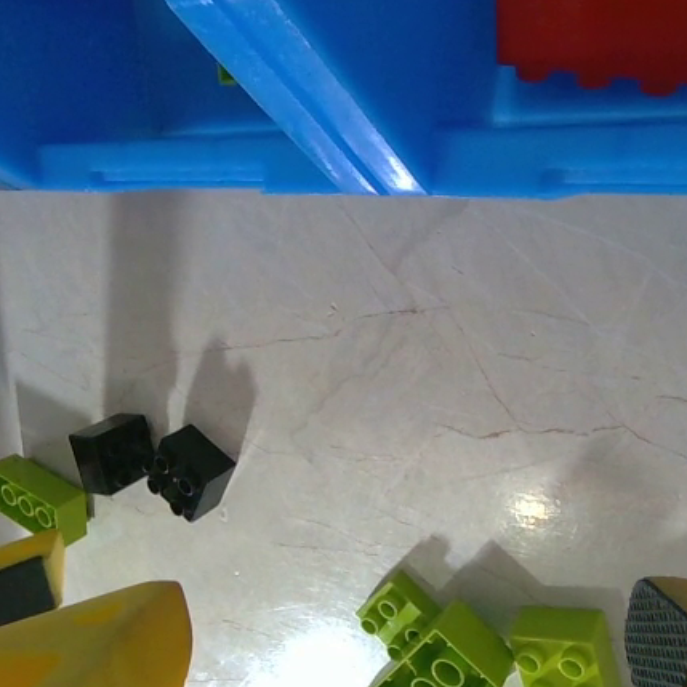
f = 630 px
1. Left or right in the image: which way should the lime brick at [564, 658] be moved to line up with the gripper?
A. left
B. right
A
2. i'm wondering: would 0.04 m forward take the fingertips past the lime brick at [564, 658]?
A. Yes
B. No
B
